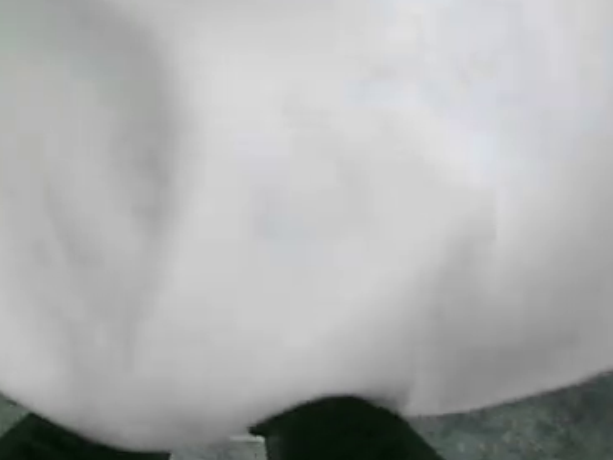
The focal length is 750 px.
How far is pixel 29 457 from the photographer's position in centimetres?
9.3

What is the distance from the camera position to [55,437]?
9.7 cm

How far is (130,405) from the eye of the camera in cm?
10.9

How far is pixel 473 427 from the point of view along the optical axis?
0.455 ft

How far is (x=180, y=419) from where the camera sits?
11.3 centimetres

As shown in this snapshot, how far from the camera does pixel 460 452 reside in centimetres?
14.3
